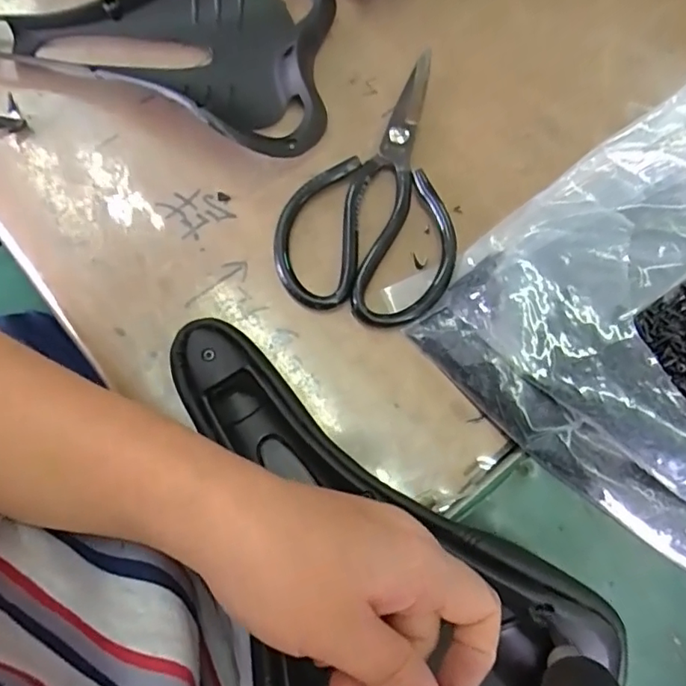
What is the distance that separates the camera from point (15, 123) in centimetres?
33.6

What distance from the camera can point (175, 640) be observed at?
0.210 meters

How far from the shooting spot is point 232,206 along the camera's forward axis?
333 millimetres

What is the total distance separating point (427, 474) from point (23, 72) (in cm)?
35.6

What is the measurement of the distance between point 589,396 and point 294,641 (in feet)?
0.586

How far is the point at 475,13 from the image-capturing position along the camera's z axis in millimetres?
370

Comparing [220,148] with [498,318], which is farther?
[220,148]

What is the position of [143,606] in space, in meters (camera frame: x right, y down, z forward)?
(-0.081, 0.107, 0.219)

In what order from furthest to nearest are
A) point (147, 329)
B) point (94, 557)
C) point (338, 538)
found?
point (147, 329)
point (94, 557)
point (338, 538)

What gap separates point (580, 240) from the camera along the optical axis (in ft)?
0.956

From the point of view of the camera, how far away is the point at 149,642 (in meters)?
0.207

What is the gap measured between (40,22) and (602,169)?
352 mm

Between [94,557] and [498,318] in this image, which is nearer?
[94,557]

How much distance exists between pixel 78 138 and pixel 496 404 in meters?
0.307

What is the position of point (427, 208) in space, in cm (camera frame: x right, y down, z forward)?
(5.1, -8.2, 32.9)

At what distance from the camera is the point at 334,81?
0.349 m

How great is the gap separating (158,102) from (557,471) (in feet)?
1.081

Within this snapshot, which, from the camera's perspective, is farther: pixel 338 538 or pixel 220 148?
pixel 220 148

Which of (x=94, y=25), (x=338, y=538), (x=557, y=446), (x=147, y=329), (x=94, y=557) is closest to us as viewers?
(x=338, y=538)

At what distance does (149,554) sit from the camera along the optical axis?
0.241 m

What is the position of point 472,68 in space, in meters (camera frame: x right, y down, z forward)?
(0.086, -0.181, 0.357)

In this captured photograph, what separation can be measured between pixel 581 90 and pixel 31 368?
354 mm

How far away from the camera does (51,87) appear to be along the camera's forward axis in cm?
35.3
